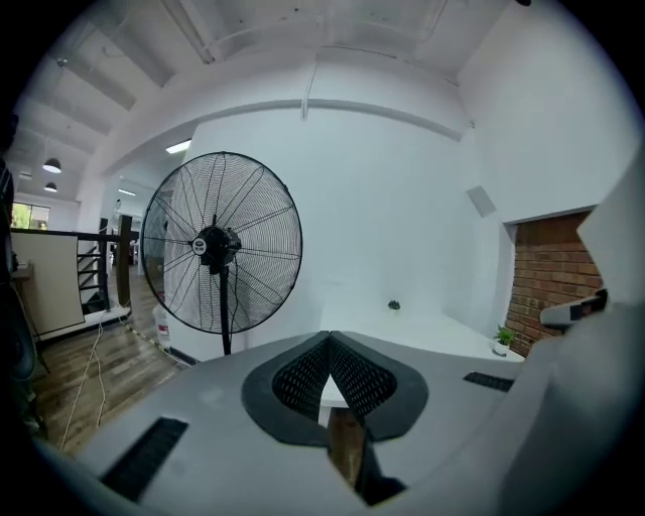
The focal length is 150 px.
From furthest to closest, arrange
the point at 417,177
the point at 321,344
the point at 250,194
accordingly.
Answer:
the point at 417,177 > the point at 250,194 > the point at 321,344

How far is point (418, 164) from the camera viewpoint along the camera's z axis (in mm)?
820

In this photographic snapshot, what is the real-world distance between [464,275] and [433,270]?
270mm

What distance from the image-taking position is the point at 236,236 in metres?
0.598

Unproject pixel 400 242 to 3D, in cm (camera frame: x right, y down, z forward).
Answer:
(43.1, -9.5, 82.5)

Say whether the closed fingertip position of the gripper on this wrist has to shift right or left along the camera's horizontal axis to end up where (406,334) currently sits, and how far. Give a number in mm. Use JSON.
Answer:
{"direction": "right", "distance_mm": 331}

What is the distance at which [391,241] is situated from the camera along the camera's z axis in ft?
2.710

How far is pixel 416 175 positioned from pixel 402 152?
0.184m

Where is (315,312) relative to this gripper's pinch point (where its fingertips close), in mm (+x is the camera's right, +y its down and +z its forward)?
(-63, 254, 725)

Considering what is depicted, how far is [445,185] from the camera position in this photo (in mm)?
817

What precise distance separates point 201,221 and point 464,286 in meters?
1.522

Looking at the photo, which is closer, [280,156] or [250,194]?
[250,194]

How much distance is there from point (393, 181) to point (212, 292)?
1134mm

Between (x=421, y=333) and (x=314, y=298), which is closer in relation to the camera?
(x=421, y=333)

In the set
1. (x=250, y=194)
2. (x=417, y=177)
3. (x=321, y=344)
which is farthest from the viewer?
(x=417, y=177)

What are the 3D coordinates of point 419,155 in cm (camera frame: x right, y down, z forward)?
(63.5, -69.9, 81.9)

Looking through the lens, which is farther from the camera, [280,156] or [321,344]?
[280,156]

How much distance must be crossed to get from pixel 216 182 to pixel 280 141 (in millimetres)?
590

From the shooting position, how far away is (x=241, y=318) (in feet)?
1.995

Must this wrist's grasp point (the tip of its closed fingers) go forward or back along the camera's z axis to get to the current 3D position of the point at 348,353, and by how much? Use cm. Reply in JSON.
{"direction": "back", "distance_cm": 2.7}

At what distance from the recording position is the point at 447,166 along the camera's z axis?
2.673ft

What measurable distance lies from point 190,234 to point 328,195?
2.325 ft

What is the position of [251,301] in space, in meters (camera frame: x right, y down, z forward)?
(-0.322, 0.188, 0.612)

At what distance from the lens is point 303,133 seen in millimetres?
831

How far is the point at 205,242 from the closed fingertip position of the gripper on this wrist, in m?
0.610

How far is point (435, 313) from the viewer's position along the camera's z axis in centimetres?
81.2

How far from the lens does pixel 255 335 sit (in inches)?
33.23
